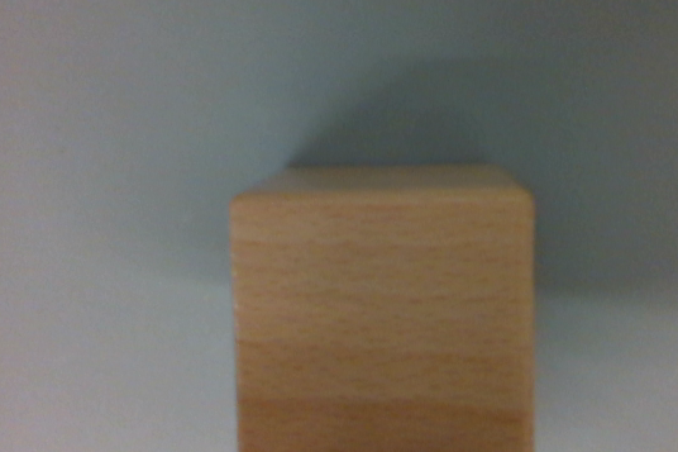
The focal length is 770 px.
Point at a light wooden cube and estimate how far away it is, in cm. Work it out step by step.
Position in the image: (383, 293)
Endpoints: (235, 325), (531, 321)
Size in pixels = √((531 − 235)² + (325 − 321)²) = 296 px
Actual size ≈ 4.1 cm
Distance = focal length × actual size / size in pixels = 770 × 4.1 / 296 = 10.7 cm
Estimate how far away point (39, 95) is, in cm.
15.1
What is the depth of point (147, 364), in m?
0.16
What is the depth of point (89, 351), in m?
0.16
